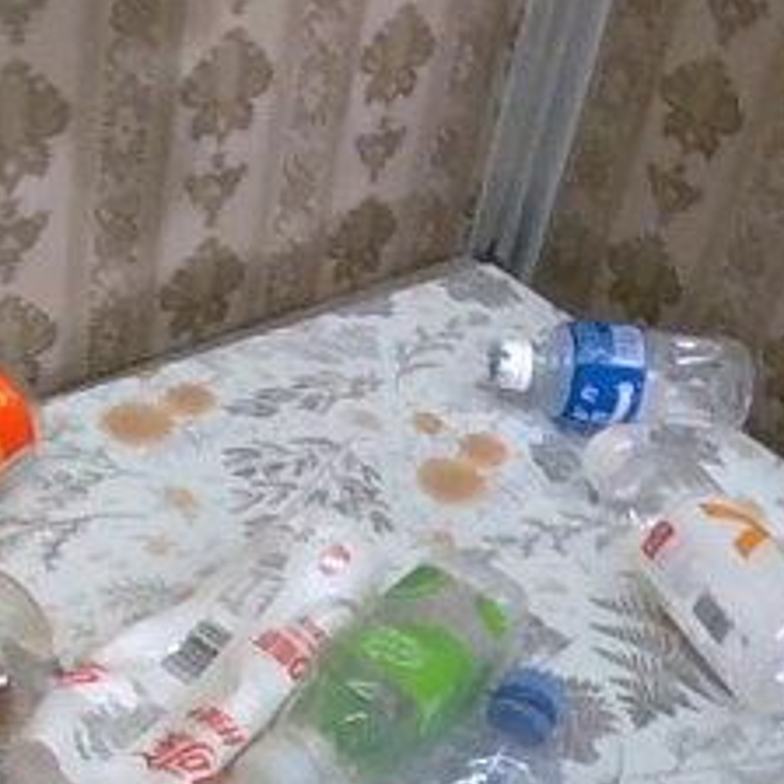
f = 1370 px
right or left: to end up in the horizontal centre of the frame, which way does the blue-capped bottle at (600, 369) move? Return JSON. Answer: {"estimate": "left"}
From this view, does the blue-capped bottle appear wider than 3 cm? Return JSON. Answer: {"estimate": true}
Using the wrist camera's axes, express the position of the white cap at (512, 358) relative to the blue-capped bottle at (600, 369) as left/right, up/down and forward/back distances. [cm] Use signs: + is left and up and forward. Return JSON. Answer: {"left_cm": 5, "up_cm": 1, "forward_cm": 1}
